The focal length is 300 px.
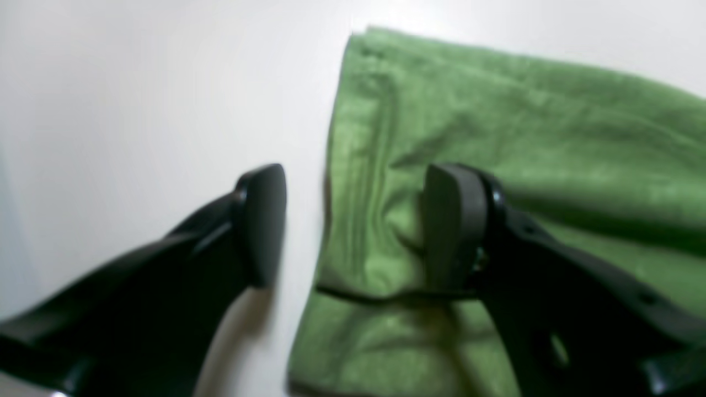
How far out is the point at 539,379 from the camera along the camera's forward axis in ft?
0.230

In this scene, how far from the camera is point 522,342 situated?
0.075 metres

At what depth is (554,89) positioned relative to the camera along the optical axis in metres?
0.120

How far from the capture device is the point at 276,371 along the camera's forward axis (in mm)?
121

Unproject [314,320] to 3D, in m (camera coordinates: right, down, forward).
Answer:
(-0.016, 0.042, 0.107)

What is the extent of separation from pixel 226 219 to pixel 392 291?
0.060 metres

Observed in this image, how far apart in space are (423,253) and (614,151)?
0.087m

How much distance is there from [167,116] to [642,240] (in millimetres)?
207

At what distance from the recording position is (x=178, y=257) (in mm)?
65

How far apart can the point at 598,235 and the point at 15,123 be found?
0.264 metres

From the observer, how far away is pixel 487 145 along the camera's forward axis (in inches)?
4.69

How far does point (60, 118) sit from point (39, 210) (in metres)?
0.044

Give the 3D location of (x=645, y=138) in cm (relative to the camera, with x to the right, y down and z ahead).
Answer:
(11.3, -2.5, 11.7)

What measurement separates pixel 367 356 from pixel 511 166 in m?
0.090

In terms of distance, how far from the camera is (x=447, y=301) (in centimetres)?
10.9

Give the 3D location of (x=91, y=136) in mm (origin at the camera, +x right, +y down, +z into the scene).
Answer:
(-124, -30, 137)

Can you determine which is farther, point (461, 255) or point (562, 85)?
point (562, 85)

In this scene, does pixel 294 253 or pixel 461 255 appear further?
pixel 294 253

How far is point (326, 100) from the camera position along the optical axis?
0.137 meters

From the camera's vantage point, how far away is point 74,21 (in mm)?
147

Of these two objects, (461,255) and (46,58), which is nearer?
(461,255)
